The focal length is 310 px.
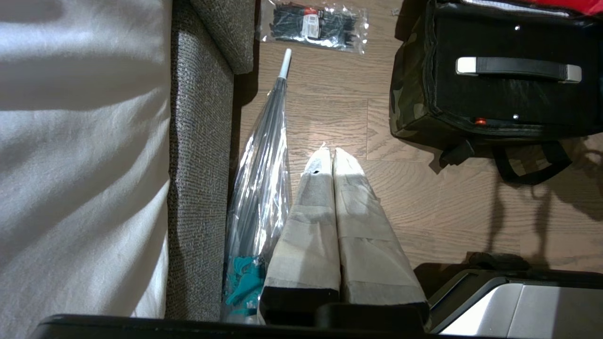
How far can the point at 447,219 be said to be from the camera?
62.6cm

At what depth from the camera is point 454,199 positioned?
0.628m

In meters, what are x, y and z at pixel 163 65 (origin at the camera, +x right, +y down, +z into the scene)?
(-0.129, -0.103, 0.286)

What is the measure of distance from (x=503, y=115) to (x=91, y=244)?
574 mm

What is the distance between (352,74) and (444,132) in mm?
237

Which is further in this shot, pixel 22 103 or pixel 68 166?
pixel 68 166

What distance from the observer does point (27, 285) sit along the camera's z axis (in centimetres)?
15.7

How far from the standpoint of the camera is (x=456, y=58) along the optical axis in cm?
50.1

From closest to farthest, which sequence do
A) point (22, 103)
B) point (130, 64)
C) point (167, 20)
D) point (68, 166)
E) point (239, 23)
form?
point (22, 103) → point (68, 166) → point (130, 64) → point (167, 20) → point (239, 23)

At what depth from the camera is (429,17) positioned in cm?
50.4

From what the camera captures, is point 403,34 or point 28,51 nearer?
point 28,51

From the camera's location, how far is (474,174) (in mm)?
631

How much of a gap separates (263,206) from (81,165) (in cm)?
40.2

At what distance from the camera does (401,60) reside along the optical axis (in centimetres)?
60.4

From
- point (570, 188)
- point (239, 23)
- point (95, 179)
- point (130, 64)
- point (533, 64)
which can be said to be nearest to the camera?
point (95, 179)

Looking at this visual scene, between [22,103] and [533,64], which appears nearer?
[22,103]

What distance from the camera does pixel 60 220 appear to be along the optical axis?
0.568ft

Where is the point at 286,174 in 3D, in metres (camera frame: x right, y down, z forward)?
(-0.026, 0.000, 0.622)

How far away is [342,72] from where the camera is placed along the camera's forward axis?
2.162ft

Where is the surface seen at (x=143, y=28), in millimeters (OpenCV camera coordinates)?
(-129, -121, 250)

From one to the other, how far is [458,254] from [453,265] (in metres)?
0.025

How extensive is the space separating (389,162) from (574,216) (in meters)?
0.401

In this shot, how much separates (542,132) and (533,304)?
278 mm
